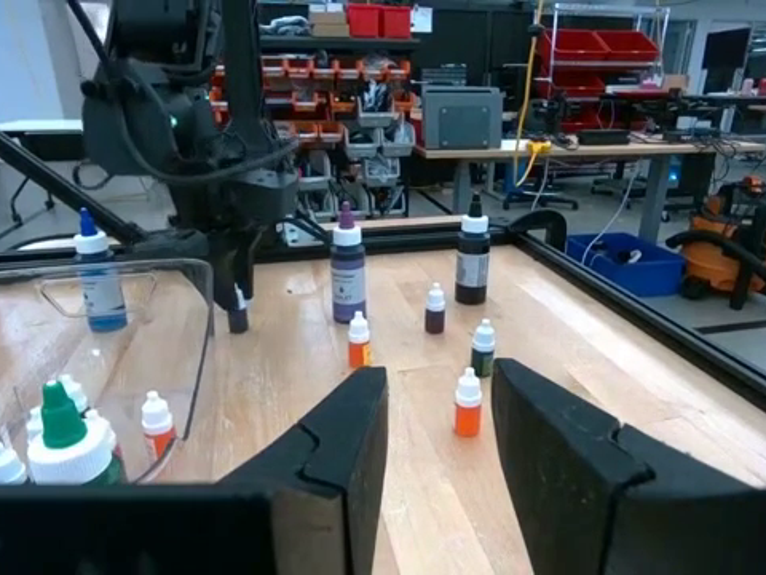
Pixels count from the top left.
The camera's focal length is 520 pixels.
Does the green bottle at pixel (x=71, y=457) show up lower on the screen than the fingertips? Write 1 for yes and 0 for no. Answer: 1
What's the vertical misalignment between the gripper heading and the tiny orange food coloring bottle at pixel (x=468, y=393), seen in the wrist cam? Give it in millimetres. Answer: down 134 millimeters
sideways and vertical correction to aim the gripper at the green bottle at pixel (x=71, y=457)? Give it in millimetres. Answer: left 130 millimeters and down 70 millimeters
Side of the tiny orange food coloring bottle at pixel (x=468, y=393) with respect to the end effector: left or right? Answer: right
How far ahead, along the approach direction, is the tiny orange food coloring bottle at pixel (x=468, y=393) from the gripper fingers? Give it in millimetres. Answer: 209 millimeters
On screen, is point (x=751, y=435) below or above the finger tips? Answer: below
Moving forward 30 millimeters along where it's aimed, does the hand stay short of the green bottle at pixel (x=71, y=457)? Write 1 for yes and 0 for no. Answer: 1
